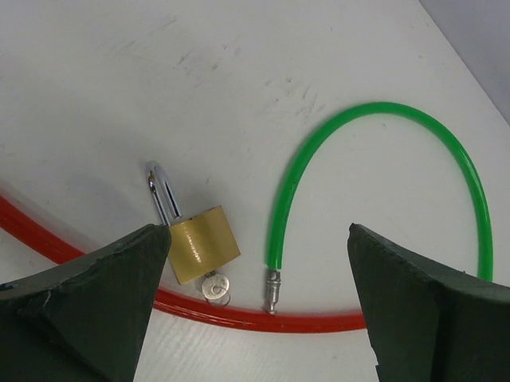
Relative to my fingers, the lock seen at [204, 244] is on my left.
Looking down the gripper's axis, the fingertips are behind the lock seen at [204, 244] by 1 inch.
